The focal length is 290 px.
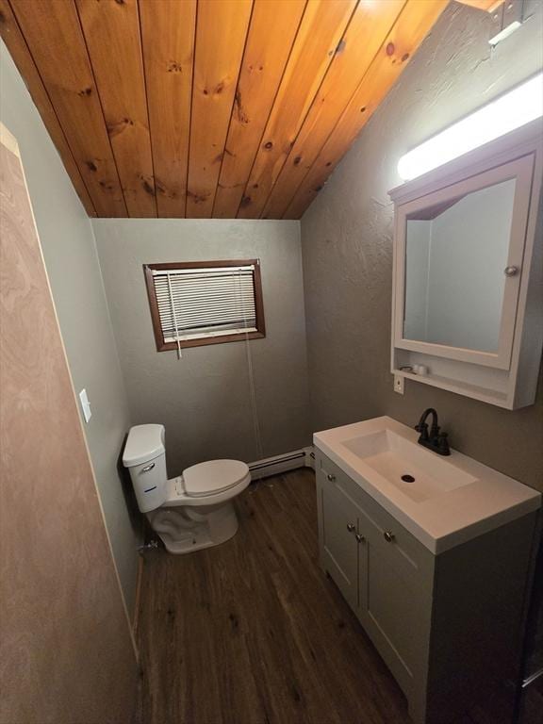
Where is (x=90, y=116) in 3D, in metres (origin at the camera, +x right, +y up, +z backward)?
(-0.74, 1.00, -1.17)

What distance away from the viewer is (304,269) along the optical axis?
2275 mm

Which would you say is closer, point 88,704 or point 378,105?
point 88,704

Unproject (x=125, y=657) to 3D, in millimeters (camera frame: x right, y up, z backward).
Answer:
(-568, -1153, -1118)

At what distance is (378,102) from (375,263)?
0.70 meters

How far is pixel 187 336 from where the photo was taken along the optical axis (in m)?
2.16

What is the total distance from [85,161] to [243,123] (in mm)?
783

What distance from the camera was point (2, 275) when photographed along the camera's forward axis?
2.10ft

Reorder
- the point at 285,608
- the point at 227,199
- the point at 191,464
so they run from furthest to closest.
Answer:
the point at 191,464 > the point at 227,199 > the point at 285,608

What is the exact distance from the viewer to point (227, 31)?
98 cm

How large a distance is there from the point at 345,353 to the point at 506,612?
1.35 metres

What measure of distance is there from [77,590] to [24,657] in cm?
27

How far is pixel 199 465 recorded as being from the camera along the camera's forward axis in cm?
202

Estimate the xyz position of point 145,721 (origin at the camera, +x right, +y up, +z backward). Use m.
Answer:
(-0.48, -1.38, -1.10)

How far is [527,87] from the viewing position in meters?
0.82

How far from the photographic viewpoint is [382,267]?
1.49 metres

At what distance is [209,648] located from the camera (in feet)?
4.34

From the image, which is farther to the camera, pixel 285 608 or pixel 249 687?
pixel 285 608

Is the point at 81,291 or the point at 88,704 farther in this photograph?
the point at 81,291

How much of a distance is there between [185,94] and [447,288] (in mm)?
1313

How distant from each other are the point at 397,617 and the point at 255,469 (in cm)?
157

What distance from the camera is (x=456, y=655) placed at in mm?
935

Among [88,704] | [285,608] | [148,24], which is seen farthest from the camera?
[285,608]
